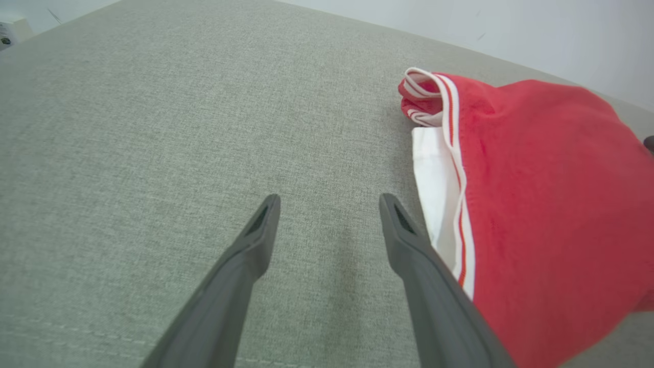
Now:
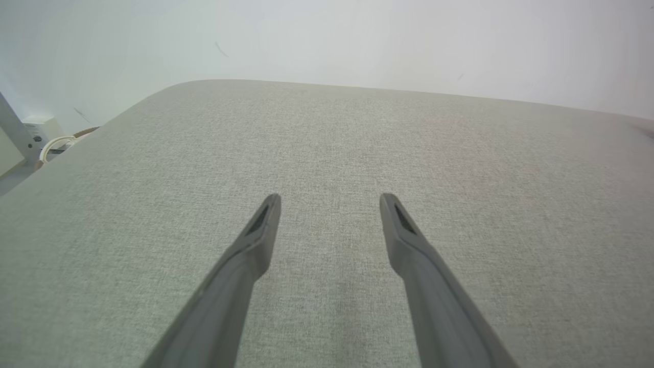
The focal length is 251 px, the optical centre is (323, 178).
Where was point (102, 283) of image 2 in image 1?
[55, 175]
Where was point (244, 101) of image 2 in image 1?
[244, 11]
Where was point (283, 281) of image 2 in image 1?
hidden
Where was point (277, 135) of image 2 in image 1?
[278, 49]
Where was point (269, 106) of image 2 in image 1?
[272, 20]
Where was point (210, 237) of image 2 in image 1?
[189, 142]
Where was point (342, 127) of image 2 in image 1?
[353, 53]
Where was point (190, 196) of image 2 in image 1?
[170, 96]
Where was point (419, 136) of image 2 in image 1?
hidden
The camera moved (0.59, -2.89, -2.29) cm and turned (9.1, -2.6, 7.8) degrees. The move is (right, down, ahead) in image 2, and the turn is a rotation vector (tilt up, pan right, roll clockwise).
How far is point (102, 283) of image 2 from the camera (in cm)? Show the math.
In image 1: (55, 175)
Lens distortion: too large to triangulate
Depth ~ 15.2 cm
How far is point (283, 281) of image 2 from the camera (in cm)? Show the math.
In image 1: hidden, so can't triangulate
Depth ~ 15.8 cm
